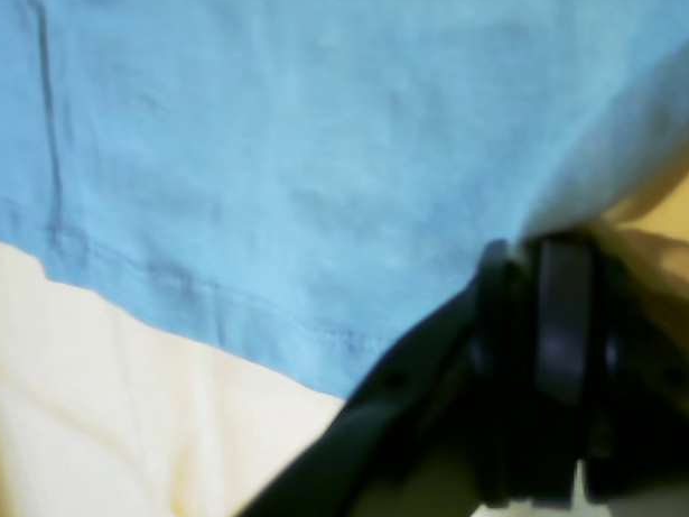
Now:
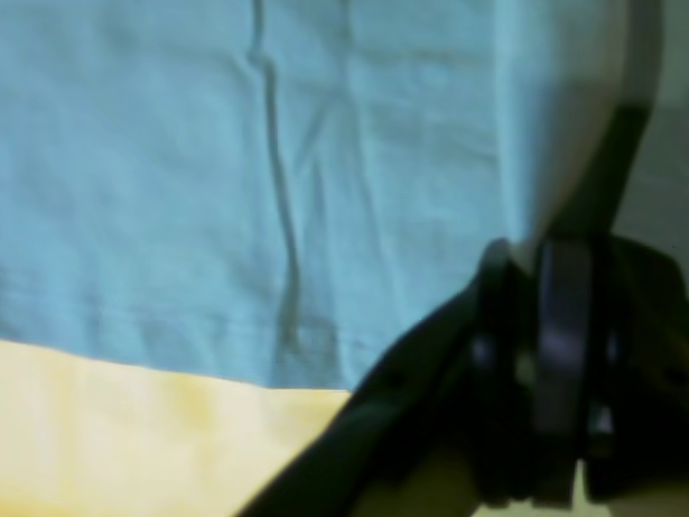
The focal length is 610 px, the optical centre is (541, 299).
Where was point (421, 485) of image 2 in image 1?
on the gripper
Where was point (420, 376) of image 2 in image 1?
on the gripper
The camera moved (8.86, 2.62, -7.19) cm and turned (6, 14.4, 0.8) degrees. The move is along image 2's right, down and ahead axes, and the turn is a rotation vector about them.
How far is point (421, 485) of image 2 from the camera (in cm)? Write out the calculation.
In image 1: it moves with the camera, so can't triangulate
Depth by eye ≈ 8.0 cm
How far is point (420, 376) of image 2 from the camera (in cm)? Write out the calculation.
In image 1: it moves with the camera, so can't triangulate
Depth by eye ≈ 8.5 cm
